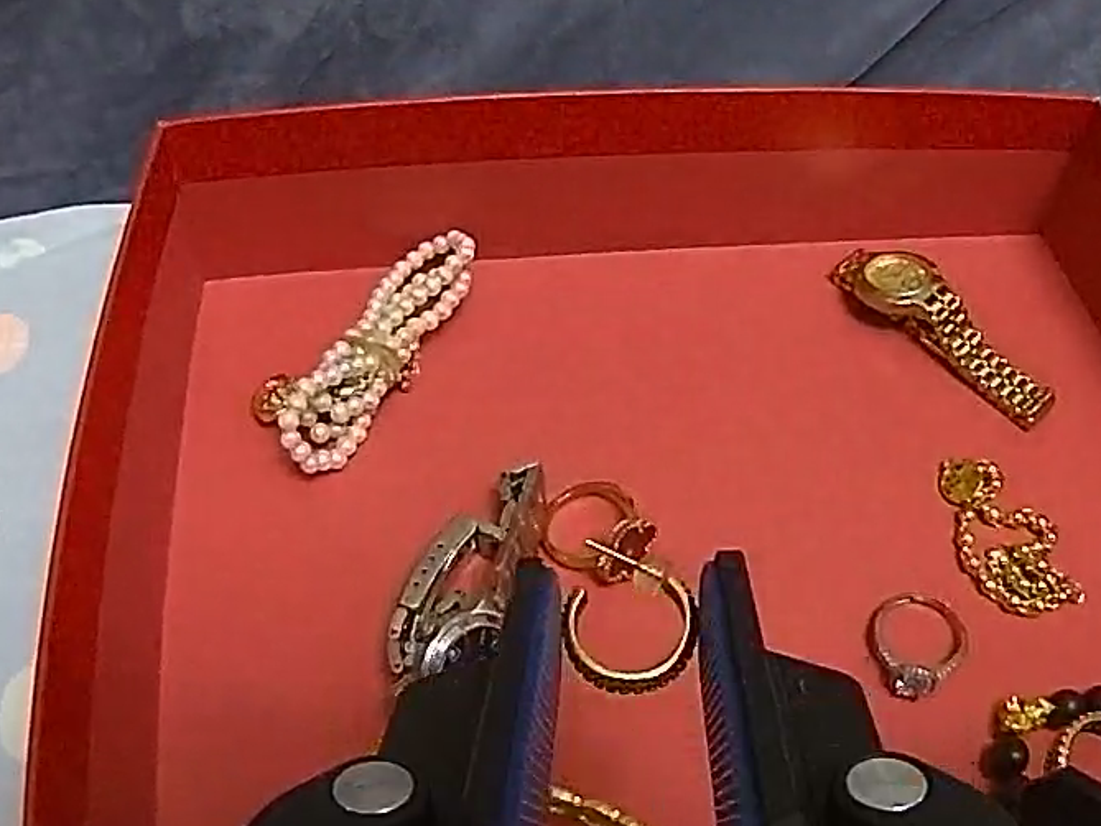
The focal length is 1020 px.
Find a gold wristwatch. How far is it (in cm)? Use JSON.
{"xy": [892, 285], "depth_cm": 24.6}
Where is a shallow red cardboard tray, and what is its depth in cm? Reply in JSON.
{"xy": [654, 329], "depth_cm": 24.4}
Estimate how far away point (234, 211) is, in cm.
22.7
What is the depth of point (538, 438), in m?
0.221
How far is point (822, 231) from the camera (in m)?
0.267
